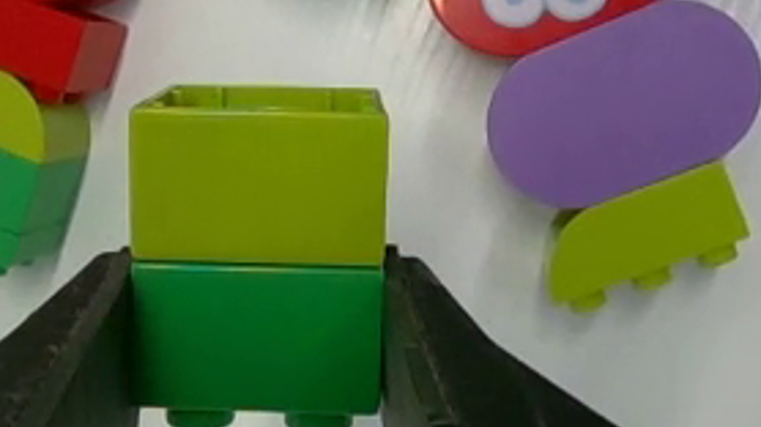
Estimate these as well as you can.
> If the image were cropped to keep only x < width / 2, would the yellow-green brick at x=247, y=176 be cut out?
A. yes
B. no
B.
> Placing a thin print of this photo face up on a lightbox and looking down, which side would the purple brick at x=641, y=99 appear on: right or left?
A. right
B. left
A.
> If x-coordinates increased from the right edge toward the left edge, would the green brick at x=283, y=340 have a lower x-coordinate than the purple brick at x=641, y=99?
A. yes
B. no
B.
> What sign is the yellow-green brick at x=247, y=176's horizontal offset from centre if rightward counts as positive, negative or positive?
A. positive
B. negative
B.
